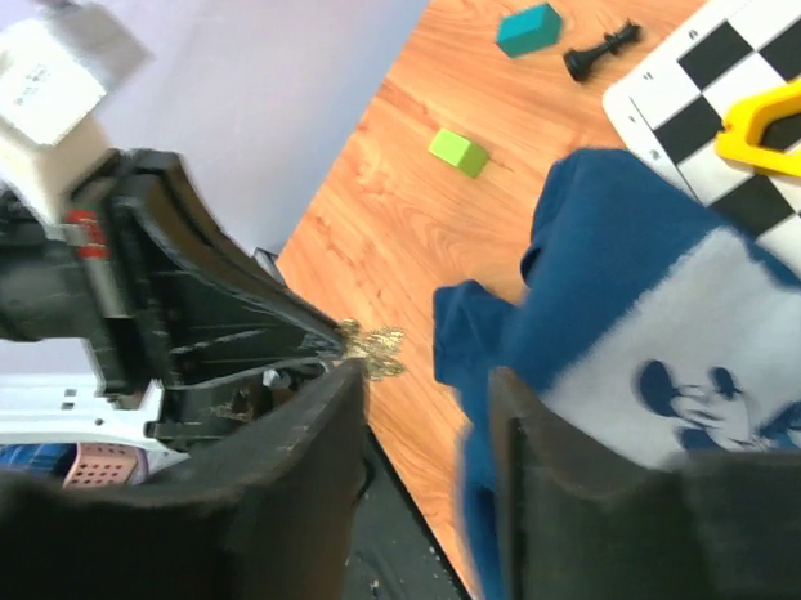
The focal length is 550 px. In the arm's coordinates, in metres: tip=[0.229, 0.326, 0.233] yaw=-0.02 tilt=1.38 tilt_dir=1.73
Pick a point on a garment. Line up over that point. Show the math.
Garment: pixel (667, 346)
Going straight down, the gripper lands at: (669, 451)
Offset right in the image ≈ 0.007 m
Offset up in the image ≈ 0.051 m
Image right, in the arm's axes = (cos(yaw), sin(yaw)) = (cos(-0.02), sin(-0.02)) = (1.000, -0.020)
Image up, in the arm's axes = (-sin(yaw), cos(yaw)) = (0.020, 1.000)
Move = offset right × image right + offset up × image up = 0.007 × (1.000, -0.020) + 0.051 × (0.020, 1.000) = (0.008, 0.051) m
New position = tip + move = (0.229, 0.326) + (0.008, 0.051) = (0.237, 0.377) m
Distance to move = √(0.008² + 0.051²) = 0.052 m
Lined up to begin with (within 0.02 m)? 0.052 ≥ 0.02, so no
